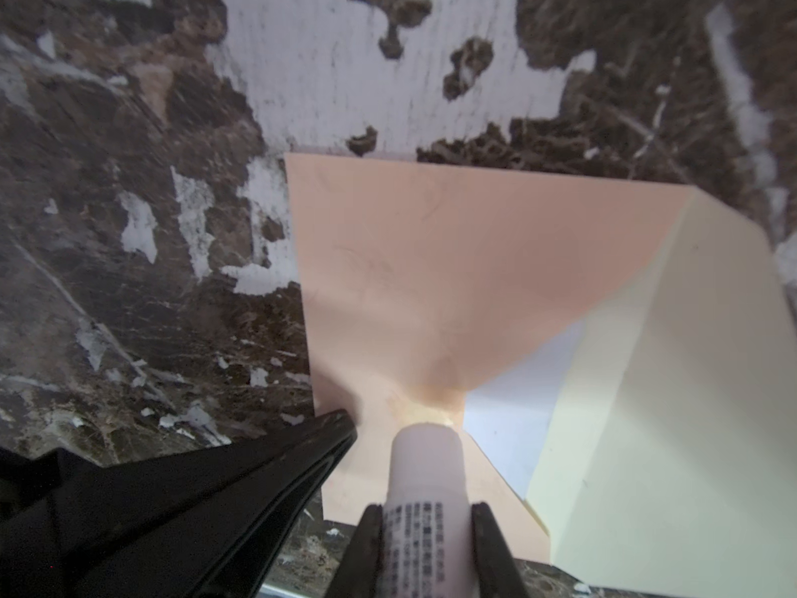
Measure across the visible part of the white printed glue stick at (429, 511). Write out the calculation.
True size ~ 2.3 cm
Edges: (382, 511), (471, 511)
Size in pixels = 471 - 382 = 89 px
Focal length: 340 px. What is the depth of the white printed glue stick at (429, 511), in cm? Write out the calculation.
Depth = focal length * true size / size in pixels = 340 * 2.3 / 89 = 8.8 cm
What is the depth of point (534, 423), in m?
0.125
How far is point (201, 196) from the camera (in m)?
0.112
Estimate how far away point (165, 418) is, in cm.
16.2
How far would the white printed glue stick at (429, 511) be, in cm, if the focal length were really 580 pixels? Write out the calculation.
Depth = focal length * true size / size in pixels = 580 * 2.3 / 89 = 15.0 cm
